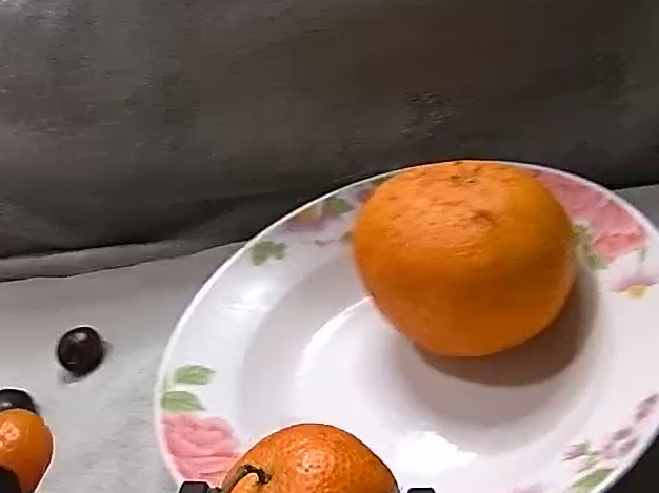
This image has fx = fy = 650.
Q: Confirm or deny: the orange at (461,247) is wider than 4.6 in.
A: no
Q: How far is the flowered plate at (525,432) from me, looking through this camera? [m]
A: roughly 0.189 m
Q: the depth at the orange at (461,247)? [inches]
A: roughly 7.2 in
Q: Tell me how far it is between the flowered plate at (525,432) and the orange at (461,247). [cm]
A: roughly 6.0 cm
